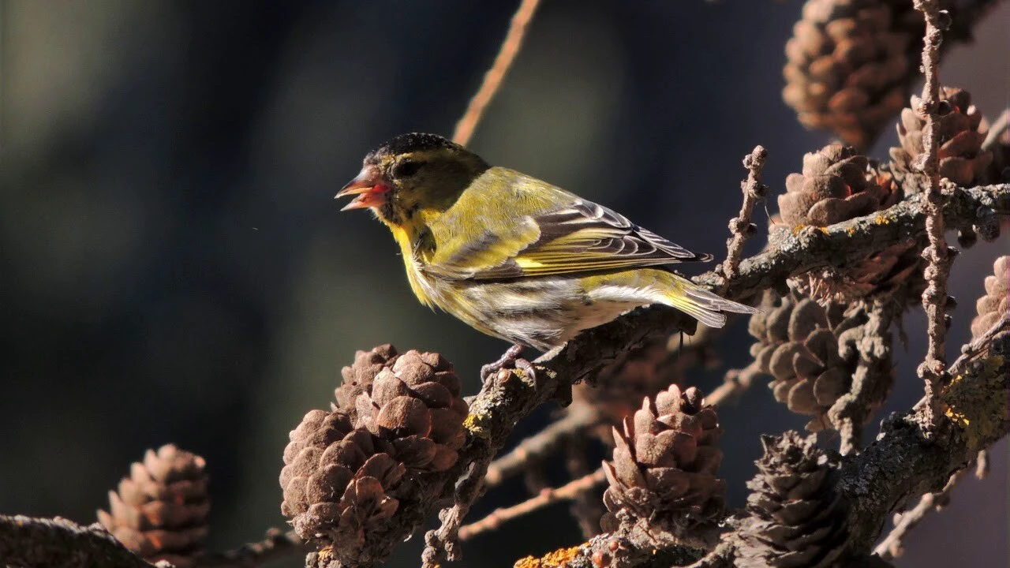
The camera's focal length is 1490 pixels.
Am I right that the brown pine cone near column 839, row 202 is wider than 2 cm? (Y/N)
Y
